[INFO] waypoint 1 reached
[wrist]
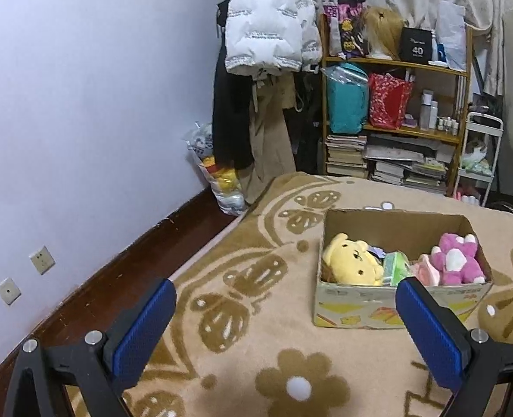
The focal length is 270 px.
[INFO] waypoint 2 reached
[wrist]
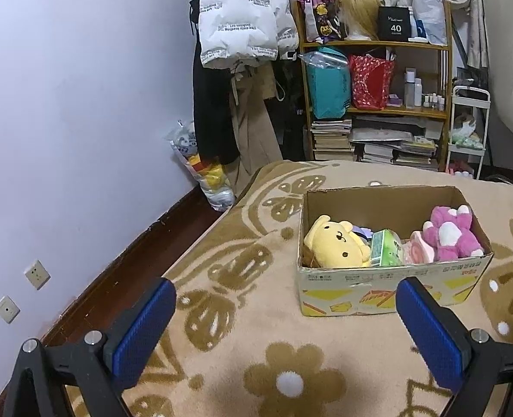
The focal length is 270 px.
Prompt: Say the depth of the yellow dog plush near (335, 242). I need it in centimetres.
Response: The distance from the camera to the yellow dog plush near (335, 242) comes out to 30.6 centimeters.

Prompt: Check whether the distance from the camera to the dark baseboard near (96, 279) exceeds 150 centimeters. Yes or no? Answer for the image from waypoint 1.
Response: No.

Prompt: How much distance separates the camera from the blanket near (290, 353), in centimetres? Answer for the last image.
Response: Relative to the camera, the blanket near (290, 353) sits at a depth of 29.7 centimeters.

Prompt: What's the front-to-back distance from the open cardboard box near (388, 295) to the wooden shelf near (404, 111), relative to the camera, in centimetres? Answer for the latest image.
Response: The offset in depth of the wooden shelf near (404, 111) relative to the open cardboard box near (388, 295) is 73.3 centimeters.

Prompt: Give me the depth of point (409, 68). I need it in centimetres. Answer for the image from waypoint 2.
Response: The scene depth at point (409, 68) is 98.5 centimeters.

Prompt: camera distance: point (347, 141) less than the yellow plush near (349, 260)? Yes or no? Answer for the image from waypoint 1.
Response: No.

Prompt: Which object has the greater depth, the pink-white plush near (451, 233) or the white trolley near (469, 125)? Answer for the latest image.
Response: Comparing how far the pink-white plush near (451, 233) and the white trolley near (469, 125) are from the camera, the farther is the white trolley.

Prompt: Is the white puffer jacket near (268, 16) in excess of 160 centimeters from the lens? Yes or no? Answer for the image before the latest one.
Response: No.

